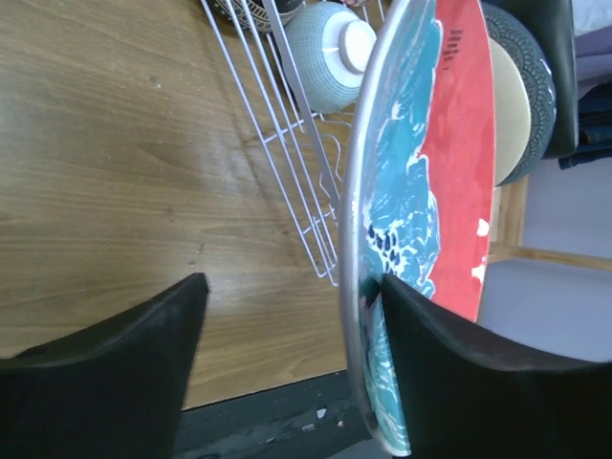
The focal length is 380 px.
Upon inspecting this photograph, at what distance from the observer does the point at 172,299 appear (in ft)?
0.376

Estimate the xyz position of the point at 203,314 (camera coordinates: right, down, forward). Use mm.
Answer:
(-41, 31, 146)

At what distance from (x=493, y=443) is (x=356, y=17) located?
1.297ft

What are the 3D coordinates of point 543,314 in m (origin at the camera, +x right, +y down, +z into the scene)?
(0.488, 0.166, 0.769)

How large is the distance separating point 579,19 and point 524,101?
0.701ft

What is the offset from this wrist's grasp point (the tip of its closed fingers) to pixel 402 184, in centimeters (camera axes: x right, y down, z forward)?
(4.8, -4.1, 1.7)

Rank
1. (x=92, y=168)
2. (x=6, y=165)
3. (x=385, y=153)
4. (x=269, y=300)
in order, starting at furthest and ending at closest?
(x=269, y=300) → (x=92, y=168) → (x=6, y=165) → (x=385, y=153)

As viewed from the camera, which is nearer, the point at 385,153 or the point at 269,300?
the point at 385,153

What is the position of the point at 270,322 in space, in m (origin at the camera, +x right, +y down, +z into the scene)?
(-0.044, 0.101, 0.428)

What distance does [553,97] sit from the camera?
0.348 meters

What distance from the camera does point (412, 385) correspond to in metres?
0.105

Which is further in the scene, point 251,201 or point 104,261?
point 251,201

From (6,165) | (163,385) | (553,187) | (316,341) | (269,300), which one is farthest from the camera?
(553,187)

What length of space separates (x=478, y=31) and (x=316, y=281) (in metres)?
0.333

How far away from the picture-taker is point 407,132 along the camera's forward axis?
0.163 meters

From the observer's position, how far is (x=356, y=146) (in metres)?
0.100

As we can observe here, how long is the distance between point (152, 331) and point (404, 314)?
7.2cm

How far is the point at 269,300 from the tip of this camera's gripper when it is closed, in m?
0.283

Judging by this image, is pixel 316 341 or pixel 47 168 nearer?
pixel 47 168

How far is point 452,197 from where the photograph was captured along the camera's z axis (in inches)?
8.90

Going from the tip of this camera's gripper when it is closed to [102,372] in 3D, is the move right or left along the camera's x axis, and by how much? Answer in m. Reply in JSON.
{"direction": "left", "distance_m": 0.036}

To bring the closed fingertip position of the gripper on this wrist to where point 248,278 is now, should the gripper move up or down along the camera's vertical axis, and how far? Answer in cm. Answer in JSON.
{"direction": "down", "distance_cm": 2.9}

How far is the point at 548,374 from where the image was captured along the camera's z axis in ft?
0.150

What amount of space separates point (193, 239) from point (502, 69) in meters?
0.330

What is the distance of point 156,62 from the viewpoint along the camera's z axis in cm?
31.5

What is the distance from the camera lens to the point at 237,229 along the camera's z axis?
1.268 ft

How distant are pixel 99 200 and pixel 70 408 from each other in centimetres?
27.0
